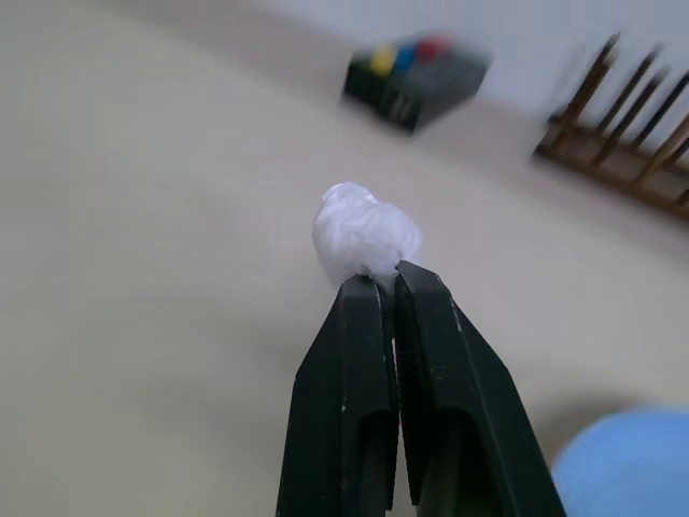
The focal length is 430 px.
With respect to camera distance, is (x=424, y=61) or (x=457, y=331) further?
(x=424, y=61)

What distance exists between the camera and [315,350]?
0.072m

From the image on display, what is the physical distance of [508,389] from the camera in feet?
0.212

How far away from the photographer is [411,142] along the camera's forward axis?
0.373 meters

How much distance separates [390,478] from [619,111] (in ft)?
1.709

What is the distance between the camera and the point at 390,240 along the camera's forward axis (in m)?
0.097

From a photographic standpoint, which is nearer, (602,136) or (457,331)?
(457,331)

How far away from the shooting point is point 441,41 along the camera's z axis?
0.495 metres

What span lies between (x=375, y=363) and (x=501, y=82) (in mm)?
521

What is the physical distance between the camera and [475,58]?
480 millimetres

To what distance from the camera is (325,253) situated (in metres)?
0.099

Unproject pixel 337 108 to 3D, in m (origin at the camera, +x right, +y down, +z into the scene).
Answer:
(-0.001, -0.137, 0.393)

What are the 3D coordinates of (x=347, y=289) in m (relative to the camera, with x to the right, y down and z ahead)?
(0.002, 0.006, 0.081)

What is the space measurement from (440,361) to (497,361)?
0.035 feet

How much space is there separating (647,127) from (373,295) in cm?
50.6

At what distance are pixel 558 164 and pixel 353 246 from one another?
37.4 centimetres

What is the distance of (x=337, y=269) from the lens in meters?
0.097

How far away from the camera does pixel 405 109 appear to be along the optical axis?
367 millimetres

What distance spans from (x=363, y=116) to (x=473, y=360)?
356 mm

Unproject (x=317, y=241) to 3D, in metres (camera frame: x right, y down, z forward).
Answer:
(-0.005, -0.004, 0.102)
